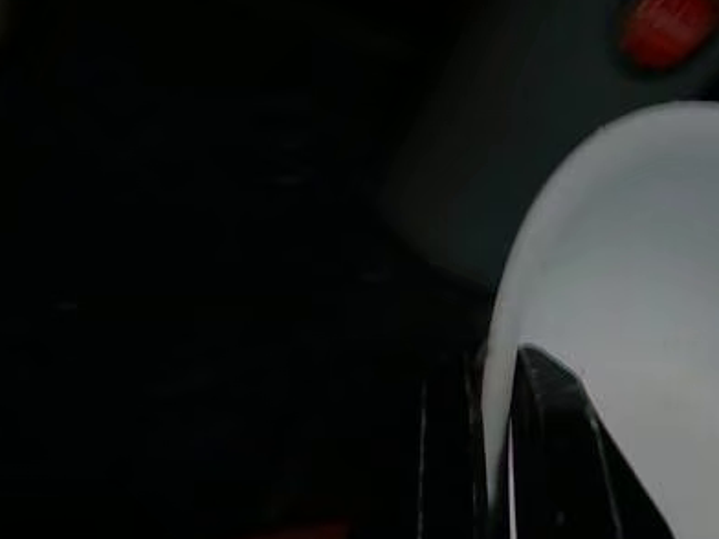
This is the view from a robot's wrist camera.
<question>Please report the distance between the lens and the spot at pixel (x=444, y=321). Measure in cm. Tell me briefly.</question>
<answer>From where the picture was taken, the spot at pixel (x=444, y=321) is about 35.0 cm away.</answer>
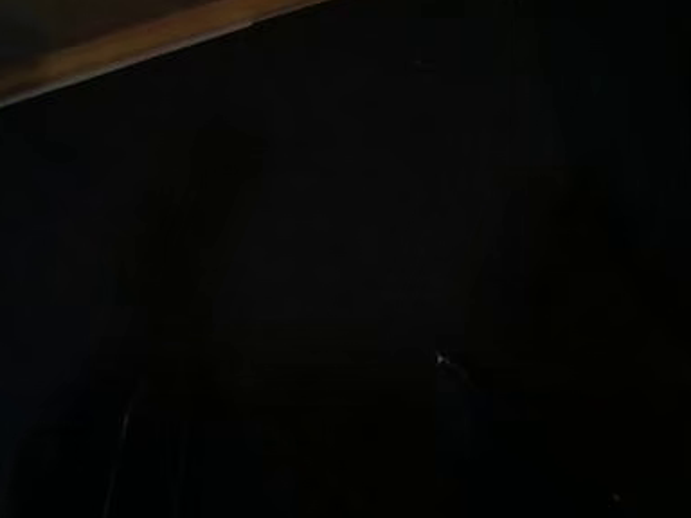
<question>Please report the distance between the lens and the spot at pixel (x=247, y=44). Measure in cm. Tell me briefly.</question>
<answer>From where the picture was taken, the spot at pixel (x=247, y=44) is about 75.2 cm away.</answer>
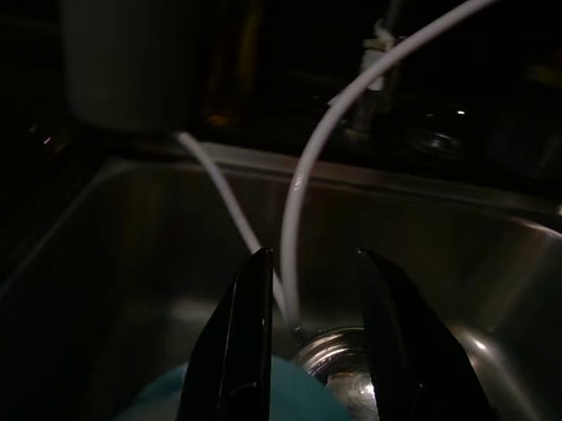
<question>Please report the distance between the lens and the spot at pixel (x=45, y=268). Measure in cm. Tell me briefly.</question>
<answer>From where the picture was taken, the spot at pixel (x=45, y=268) is about 27.1 cm away.</answer>
